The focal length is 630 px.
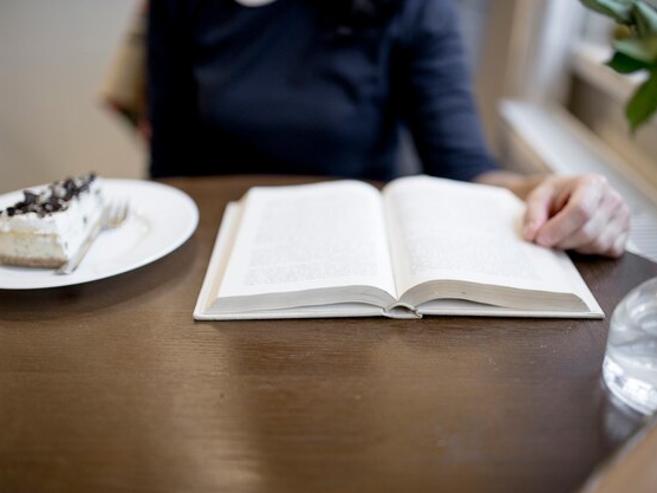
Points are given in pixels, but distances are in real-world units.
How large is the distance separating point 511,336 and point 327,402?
203mm

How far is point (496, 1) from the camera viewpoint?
1.90 m

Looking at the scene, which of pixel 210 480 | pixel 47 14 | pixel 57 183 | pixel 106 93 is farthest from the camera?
pixel 47 14

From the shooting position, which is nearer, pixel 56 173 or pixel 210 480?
pixel 210 480

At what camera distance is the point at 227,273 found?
2.29 feet

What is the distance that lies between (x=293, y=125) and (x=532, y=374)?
72 cm

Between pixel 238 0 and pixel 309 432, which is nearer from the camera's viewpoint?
pixel 309 432

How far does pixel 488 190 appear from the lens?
0.88 metres

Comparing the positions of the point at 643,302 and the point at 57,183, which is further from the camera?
the point at 57,183

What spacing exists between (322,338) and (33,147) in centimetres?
207

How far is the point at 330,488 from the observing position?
451mm

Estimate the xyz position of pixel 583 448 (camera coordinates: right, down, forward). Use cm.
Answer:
(20, 16, 48)

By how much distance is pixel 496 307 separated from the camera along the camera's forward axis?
0.65 metres

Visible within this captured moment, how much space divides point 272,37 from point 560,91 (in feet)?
2.90

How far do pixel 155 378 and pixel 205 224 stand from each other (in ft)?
1.11

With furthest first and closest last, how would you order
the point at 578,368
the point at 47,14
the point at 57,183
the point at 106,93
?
the point at 47,14
the point at 106,93
the point at 57,183
the point at 578,368

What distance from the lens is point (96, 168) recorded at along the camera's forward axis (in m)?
2.39

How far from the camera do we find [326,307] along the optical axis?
2.14ft

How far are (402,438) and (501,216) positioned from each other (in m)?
0.40

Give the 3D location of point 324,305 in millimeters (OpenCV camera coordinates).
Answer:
(-4, 62, 655)

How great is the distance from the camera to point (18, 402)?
54 centimetres

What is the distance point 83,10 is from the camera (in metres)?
2.09

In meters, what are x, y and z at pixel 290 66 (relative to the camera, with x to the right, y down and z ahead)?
(-0.07, -0.33, 1.15)
